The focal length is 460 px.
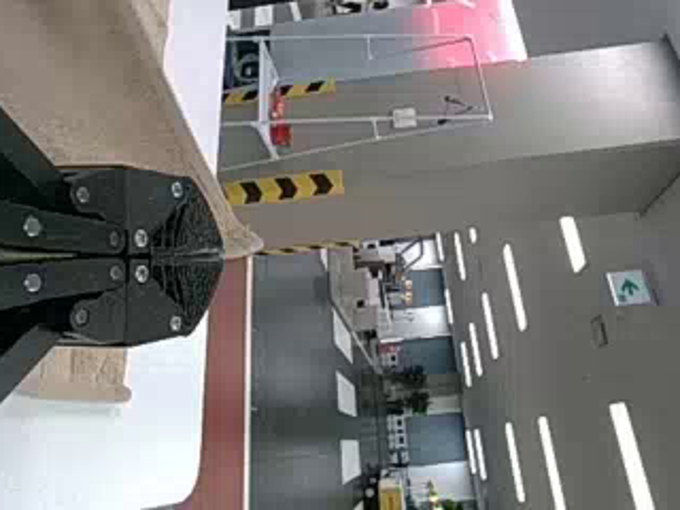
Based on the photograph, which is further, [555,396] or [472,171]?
[555,396]

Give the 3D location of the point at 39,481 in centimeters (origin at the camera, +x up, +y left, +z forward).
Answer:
(-14.2, 18.7, 30.3)

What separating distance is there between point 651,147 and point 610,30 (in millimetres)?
1296

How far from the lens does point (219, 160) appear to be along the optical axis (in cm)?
257.6

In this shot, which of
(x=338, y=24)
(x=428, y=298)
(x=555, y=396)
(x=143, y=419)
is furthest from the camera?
(x=428, y=298)

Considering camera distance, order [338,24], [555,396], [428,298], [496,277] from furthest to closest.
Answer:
[428,298] → [496,277] → [555,396] → [338,24]

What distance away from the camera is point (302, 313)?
16.228 ft

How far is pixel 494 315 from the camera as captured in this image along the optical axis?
8188 mm

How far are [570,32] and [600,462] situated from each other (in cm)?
383.0

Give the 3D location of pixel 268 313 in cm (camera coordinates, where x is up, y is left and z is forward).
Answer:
(-46.5, 55.8, 373.2)

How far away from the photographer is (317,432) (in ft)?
16.451

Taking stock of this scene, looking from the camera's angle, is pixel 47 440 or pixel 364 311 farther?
pixel 364 311

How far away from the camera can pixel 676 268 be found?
2.594 m

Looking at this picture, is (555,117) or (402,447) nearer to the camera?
(555,117)

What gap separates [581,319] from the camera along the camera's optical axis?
13.645 feet

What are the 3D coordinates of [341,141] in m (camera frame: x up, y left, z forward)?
(0.617, -0.010, 2.512)

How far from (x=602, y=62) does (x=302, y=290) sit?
139.25 inches

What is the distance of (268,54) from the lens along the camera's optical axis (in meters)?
2.474

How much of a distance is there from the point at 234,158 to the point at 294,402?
247.5cm

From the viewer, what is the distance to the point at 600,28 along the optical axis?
10.423 feet

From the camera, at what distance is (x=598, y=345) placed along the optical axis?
3820mm

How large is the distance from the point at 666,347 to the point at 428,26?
2545mm

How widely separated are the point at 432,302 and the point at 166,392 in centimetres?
1415.6
